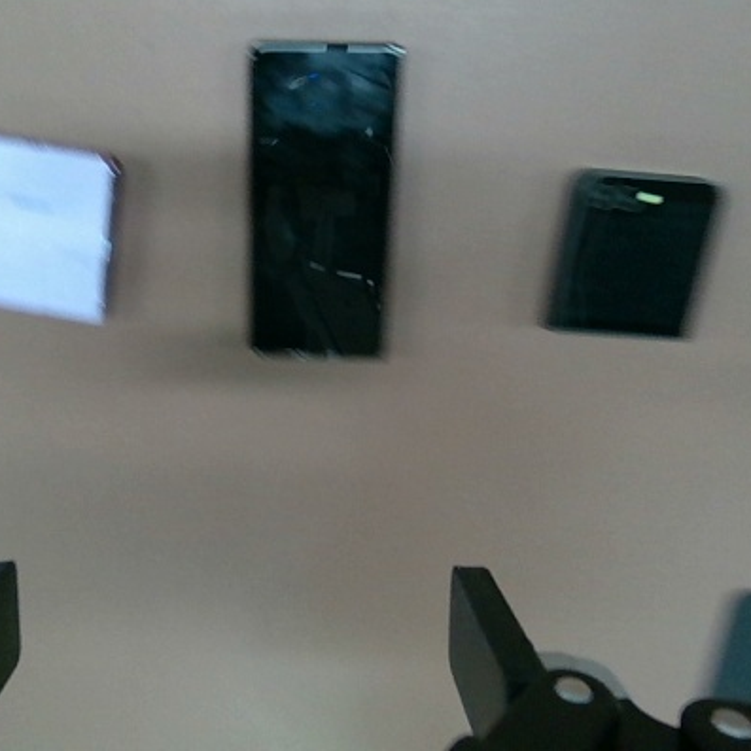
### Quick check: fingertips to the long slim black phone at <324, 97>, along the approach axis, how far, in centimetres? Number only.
19.4

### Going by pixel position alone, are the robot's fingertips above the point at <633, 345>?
no

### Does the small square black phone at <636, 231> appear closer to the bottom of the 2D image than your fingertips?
no

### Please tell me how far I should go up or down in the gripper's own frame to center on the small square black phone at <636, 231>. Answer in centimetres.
up by 8.1

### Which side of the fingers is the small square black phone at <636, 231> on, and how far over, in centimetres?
right by 18.3

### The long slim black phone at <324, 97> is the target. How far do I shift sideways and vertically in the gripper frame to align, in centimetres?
right by 3.0 and up by 14.4

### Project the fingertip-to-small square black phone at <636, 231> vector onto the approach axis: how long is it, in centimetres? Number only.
20.1

